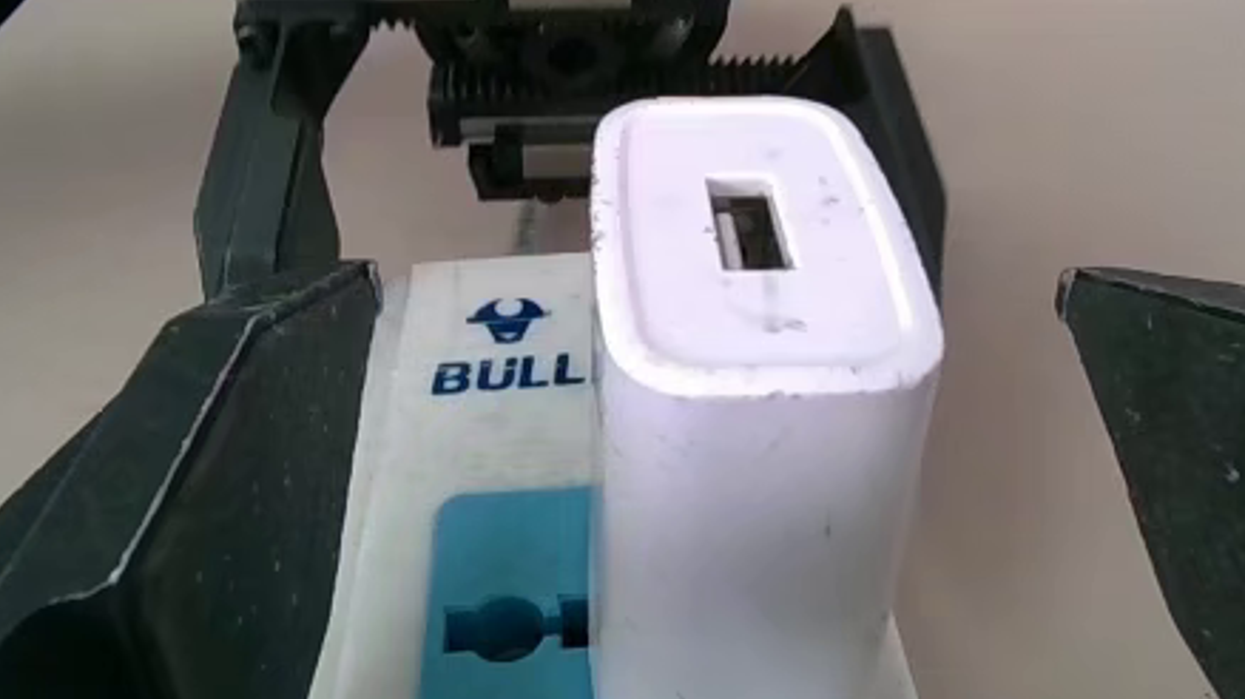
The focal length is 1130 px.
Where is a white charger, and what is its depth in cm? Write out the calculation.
Position in the image: (771, 339)
Edge pixels: (602, 452), (920, 450)
Apparent size = sqrt((920 - 602)^2 + (452 - 450)^2) = 318 px
Real size: about 2.3 cm
Depth = focal length * real size / apparent size = 1130 * 2.3 / 318 = 8.2 cm
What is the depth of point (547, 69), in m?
0.179
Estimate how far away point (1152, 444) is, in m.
0.089
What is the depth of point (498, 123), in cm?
18.1
